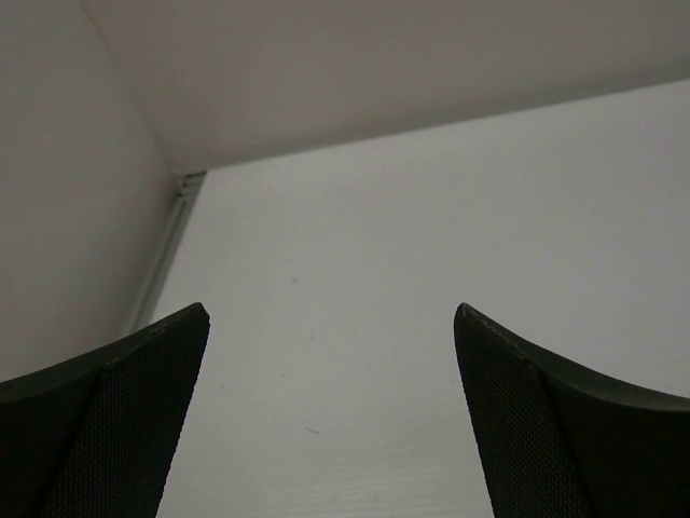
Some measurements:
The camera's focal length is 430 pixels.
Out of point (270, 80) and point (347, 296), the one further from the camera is point (270, 80).
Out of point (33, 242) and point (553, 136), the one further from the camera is point (553, 136).
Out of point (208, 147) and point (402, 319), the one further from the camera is point (208, 147).
